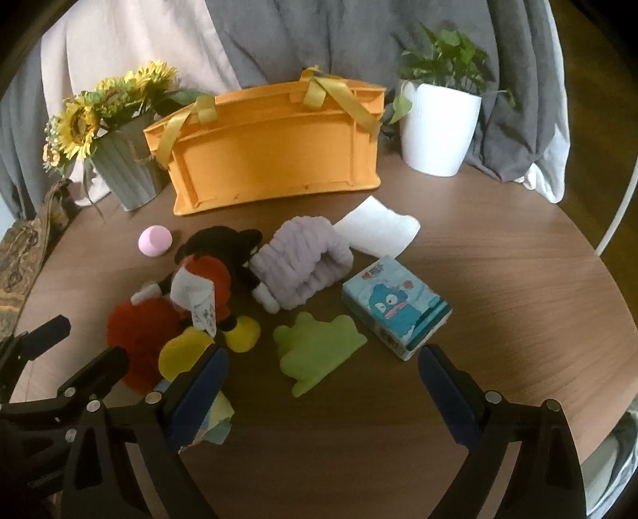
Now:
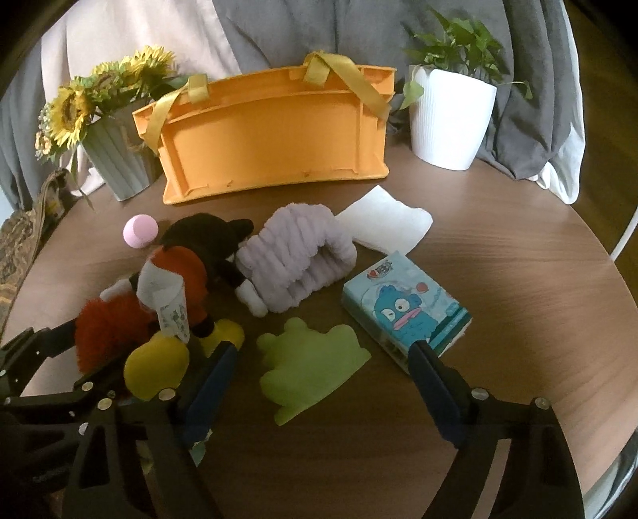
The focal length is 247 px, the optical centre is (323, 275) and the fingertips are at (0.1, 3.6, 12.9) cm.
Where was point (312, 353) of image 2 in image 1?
[320, 338]
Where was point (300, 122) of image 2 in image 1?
[300, 140]
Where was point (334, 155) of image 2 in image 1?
[331, 169]
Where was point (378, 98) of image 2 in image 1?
[369, 117]
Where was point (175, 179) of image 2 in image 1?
[185, 192]
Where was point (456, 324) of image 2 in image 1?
[437, 314]
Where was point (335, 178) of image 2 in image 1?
[332, 189]
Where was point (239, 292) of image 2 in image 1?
[256, 293]
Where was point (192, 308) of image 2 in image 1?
[219, 307]
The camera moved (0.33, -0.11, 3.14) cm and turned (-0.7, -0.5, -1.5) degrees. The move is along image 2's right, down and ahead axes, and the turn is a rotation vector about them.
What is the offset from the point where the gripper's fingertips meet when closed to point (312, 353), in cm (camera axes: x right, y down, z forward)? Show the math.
Match in image 1: (320, 338)
Lens distortion: too large to triangulate
Depth ~ 10.1 cm
Right of the camera = (x - centre x) * depth / focal length = (312 - 323) * 10.1 / 247 = -0.4 cm
Down from the camera = (y - centre y) * depth / focal length = (353 - 275) * 10.1 / 247 = 3.2 cm
From the fingertips = (right, down, depth) - fingertips = (-0.4, 3.2, 10.1) - (0.1, 3.6, 12.9) = (-0.5, -0.4, -2.8) cm
Would closing now pinch that exact spot? maybe
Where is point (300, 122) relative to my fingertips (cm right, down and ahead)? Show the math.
Match in image 1: (300, 140)
Lens distortion: too large to triangulate
Depth ~ 21.7 cm
Right of the camera ~ -2.4 cm
Down from the camera ~ -15.6 cm
From the fingertips = (right, down, depth) - fingertips = (-2.4, -15.6, 21.7) - (0.1, 3.6, 12.9) = (-2.5, -19.2, 8.8) cm
Would closing now pinch that exact spot? no
